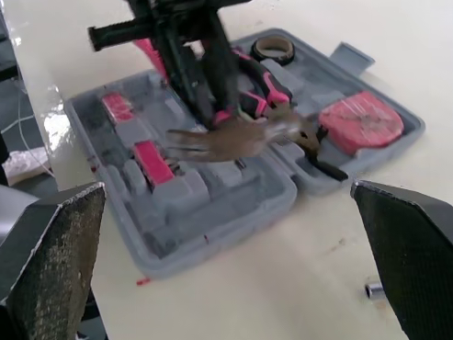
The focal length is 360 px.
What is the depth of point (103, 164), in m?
0.285
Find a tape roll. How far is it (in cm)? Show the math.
Position in the image: (273, 46)
Opposite edges: (251, 45), (294, 53)
Span in pixels = sqrt((294 - 251)^2 + (53 - 45)^2) = 44 px
Actual span: about 4.4 cm
Depth = focal length * actual span / span in pixels = 360 * 4.4 / 44 = 36.0 cm
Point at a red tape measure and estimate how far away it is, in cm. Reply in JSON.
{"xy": [359, 119], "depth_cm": 28.6}
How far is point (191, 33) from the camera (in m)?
0.222
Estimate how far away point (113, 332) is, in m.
0.210
